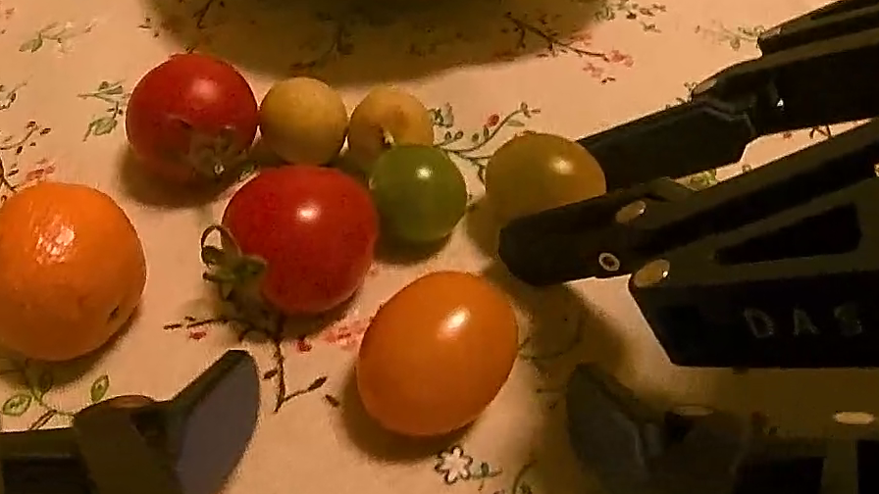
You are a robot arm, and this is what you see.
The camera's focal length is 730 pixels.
> Trimming the image from the top edge downward, which of the green tomato at (418, 192) or the orange tomato at (438, 352) stays visible longer?
the orange tomato
> Taking image rows numbered from the bottom, is the row of the green tomato at (418, 192) minus the row of the orange tomato at (438, 352) negative or positive?
positive
